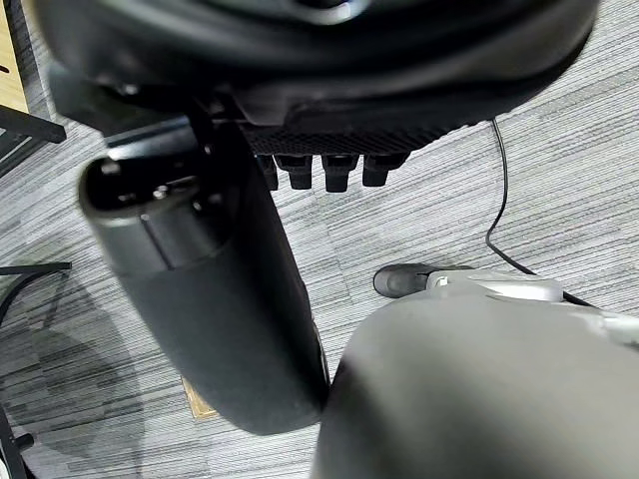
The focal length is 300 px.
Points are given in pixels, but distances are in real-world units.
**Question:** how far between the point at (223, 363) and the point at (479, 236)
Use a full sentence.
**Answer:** The estimated distance from the point at (479, 236) to the point at (223, 363) is 58.6 centimeters.

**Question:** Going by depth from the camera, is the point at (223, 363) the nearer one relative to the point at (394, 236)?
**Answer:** Yes

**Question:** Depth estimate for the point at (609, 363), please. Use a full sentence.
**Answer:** From the lens, the point at (609, 363) is about 8.0 centimeters away.

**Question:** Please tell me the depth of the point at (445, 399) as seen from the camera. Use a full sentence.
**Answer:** The distance from the camera to the point at (445, 399) is 7.0 centimeters.

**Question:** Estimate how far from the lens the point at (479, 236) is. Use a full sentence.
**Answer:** The point at (479, 236) has a depth from the camera of 55.6 centimeters.

